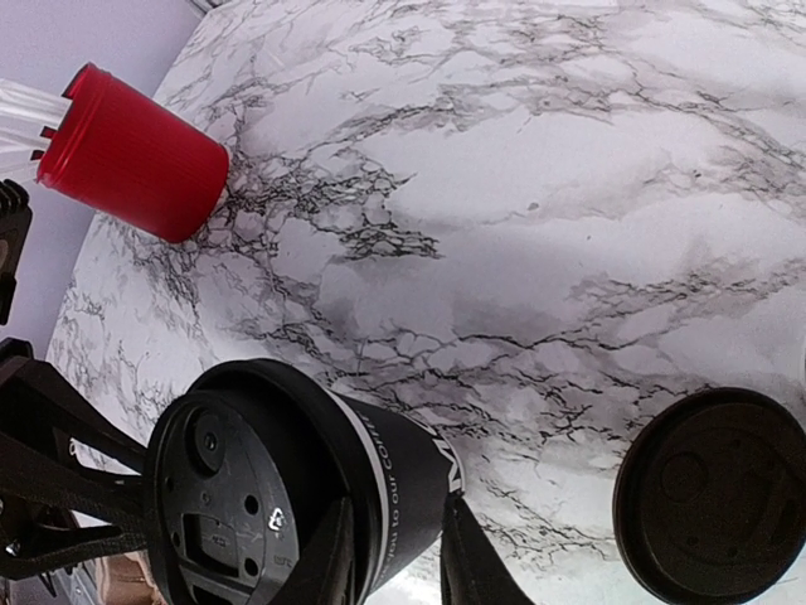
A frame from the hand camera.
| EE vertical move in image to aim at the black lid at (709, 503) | Down. |
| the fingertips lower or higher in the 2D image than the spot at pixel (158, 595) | Higher. |
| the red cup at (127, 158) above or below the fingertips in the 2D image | Above. |
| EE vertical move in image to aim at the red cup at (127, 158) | Up. |
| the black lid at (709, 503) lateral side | Right. |
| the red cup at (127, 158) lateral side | Left. |
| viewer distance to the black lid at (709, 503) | 11.4 centimetres. |
